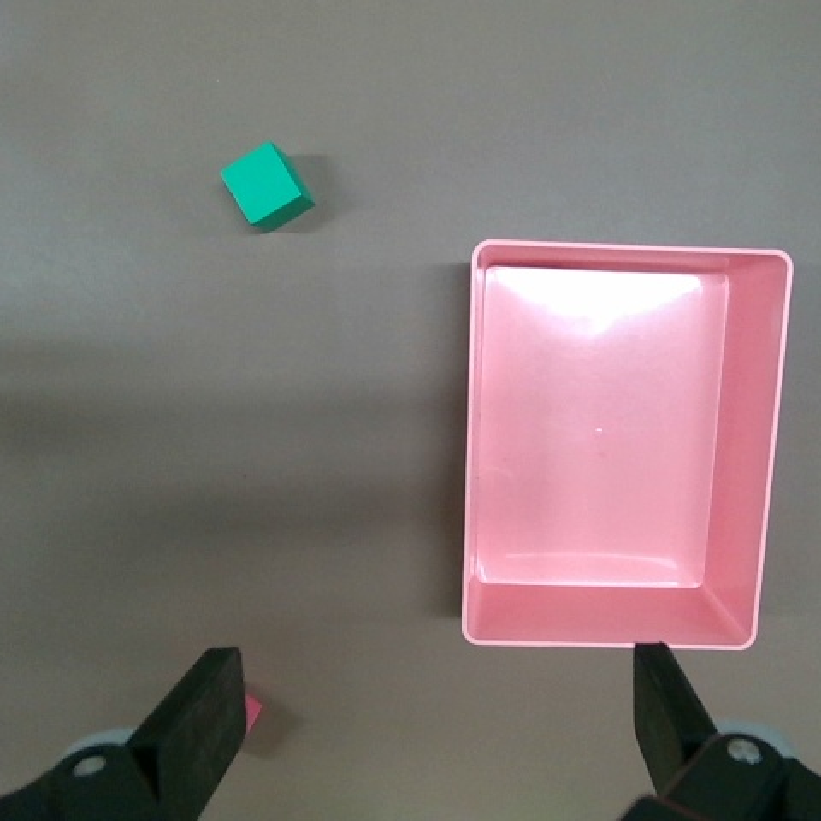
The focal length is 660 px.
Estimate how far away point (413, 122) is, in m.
0.57
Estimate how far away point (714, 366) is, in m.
0.60
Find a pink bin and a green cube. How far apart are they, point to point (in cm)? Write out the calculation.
Pink bin: pixel (628, 360), depth ~ 60.1 cm
Green cube: pixel (267, 189), depth ~ 53.0 cm
Offset in the image plane ~ 33.3 cm
Depth offset = 60.1 - 53.0 = 7.1 cm
Straight-line distance = sqrt(offset in the image plane**2 + depth offset**2) = sqrt(33.3**2 + 7.1**2) = 34.0 cm
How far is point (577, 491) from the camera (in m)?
0.62
